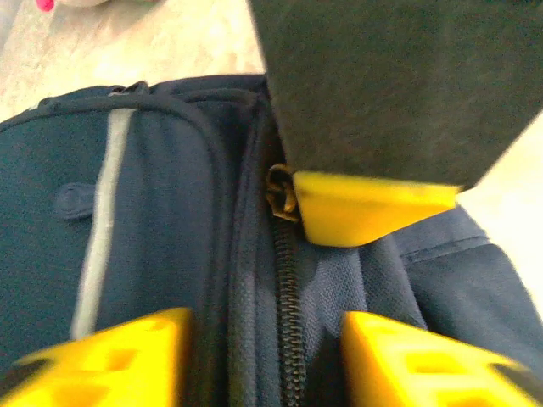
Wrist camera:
How far does the spot at pixel (122,214) lie from the point of view of this shot?

about 12.9 centimetres

How far does the backpack at (161,220) lie from the point of view of this shot?

about 12.0 centimetres

How far does the spot at pixel (236,72) lie from the point of view of this shot?

about 27.0 centimetres

